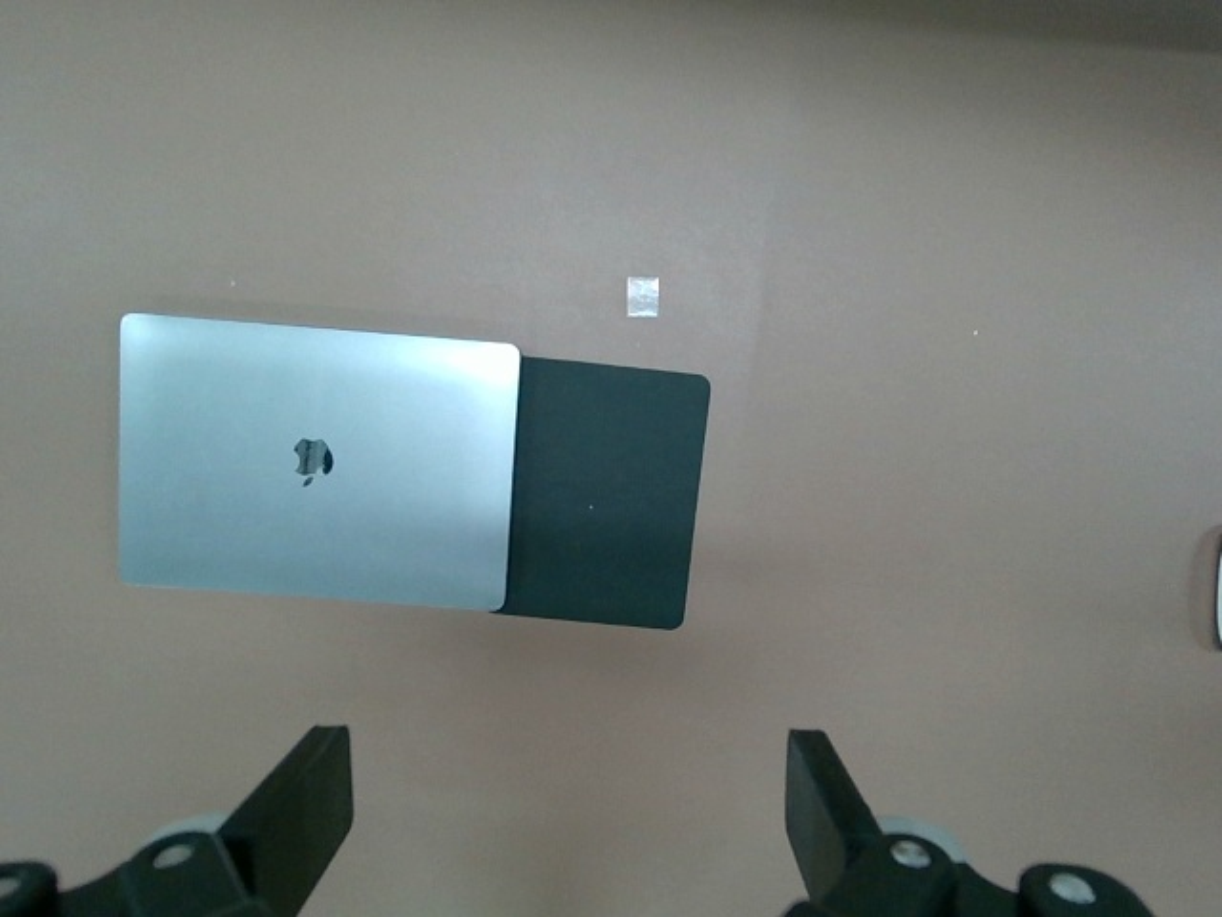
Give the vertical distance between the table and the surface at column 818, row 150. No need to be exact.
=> Roughly 0cm.
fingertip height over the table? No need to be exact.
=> Roughly 43cm.
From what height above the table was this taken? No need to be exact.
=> Roughly 59cm.
